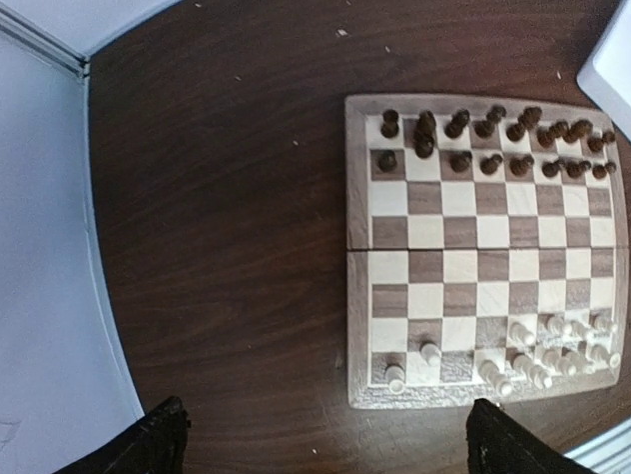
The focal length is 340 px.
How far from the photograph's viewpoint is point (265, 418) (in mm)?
313

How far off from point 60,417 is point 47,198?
0.851 ft

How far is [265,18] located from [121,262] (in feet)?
1.11

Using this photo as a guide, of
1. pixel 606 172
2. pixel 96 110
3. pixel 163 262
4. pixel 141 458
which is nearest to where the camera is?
pixel 141 458

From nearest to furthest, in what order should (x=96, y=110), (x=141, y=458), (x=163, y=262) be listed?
(x=141, y=458) < (x=163, y=262) < (x=96, y=110)

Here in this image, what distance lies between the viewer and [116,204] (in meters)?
0.36

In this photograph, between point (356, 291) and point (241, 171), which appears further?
point (241, 171)

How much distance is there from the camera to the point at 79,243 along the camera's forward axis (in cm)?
35.5

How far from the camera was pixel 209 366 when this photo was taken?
0.33 metres

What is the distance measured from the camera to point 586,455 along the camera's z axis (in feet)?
0.79

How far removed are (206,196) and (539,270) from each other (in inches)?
13.16

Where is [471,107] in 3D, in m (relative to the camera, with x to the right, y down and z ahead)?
(0.144, -0.122, 0.275)

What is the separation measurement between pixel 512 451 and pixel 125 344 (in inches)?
16.11

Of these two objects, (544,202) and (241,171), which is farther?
(241,171)

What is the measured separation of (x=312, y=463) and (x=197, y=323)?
0.19m

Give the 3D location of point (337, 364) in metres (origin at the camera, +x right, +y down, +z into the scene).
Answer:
(0.021, 0.121, 0.304)

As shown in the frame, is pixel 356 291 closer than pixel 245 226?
Yes

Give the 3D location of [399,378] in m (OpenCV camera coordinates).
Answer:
(0.070, 0.118, 0.258)

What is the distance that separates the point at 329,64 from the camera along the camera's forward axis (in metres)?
0.33

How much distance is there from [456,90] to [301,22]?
19.3 cm

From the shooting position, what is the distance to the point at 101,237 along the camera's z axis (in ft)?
1.20

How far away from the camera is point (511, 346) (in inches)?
9.96

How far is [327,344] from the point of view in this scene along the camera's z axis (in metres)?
0.31
